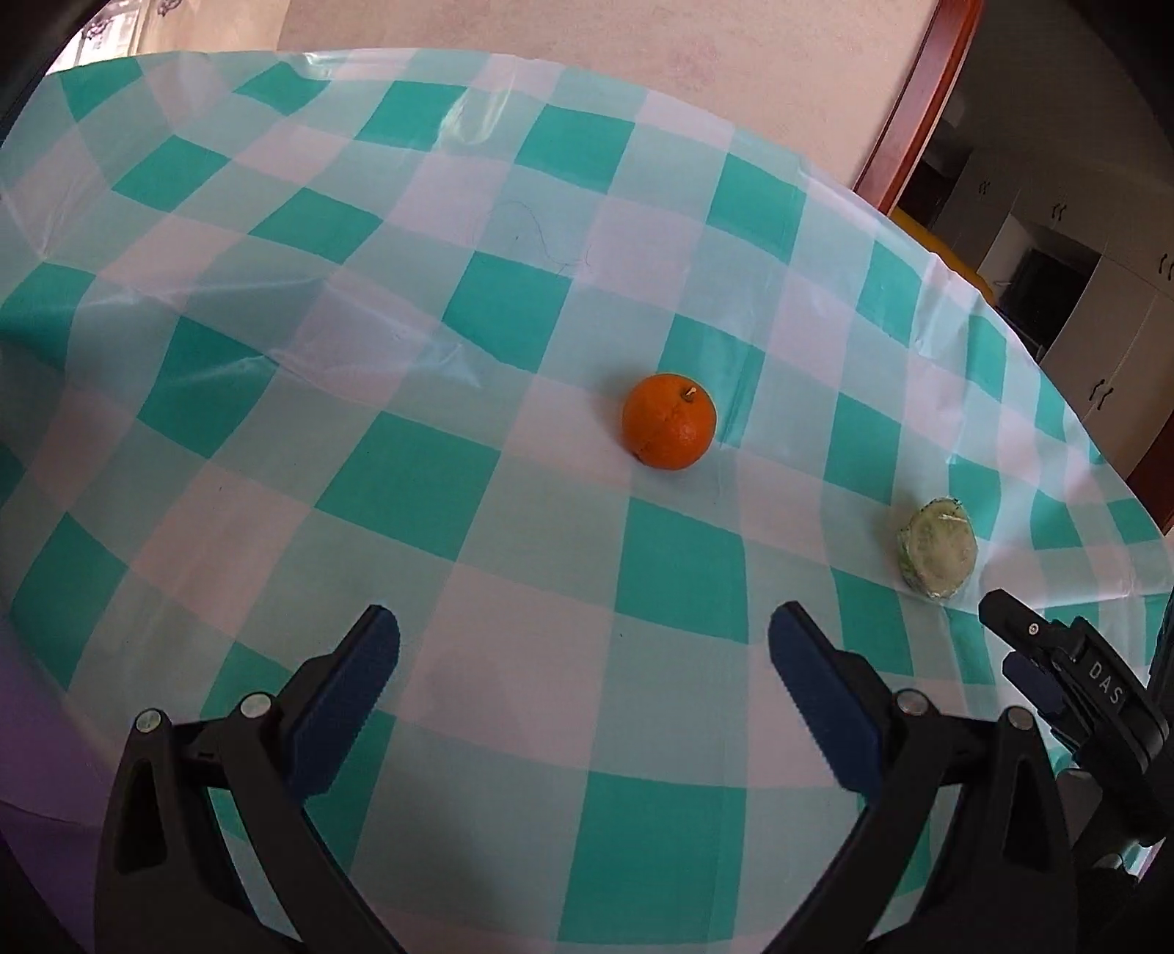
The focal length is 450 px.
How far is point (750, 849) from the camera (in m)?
0.10
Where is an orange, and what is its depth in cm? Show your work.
Pixel: (670, 419)
Edges: (668, 373), (668, 469)
Size in the image = 469 - 373 = 96 px
True size ≈ 4.3 cm
Distance = focal length · true size / size in the image = 450 · 4.3 / 96 = 20.2 cm
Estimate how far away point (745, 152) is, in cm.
20.7
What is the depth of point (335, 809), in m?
0.08
